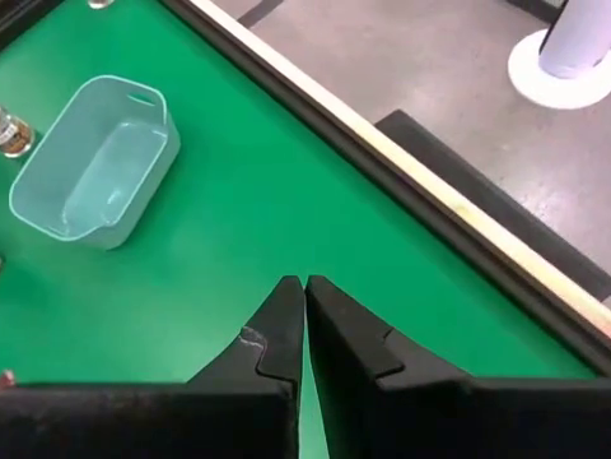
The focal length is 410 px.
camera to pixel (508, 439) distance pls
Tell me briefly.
Approximately 0.038 meters.
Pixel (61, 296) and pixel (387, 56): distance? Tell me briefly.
The distance is about 1.370 meters.
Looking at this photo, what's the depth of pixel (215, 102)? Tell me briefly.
Close to 0.424 meters.
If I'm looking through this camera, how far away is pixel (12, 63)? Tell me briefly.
About 0.496 meters from the camera.
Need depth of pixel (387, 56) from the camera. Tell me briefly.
It's about 1.456 meters away.
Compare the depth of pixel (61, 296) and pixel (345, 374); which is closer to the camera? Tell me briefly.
Pretty sure it's pixel (345, 374).
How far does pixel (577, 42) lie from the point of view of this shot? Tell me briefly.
Depth: 1.172 meters.
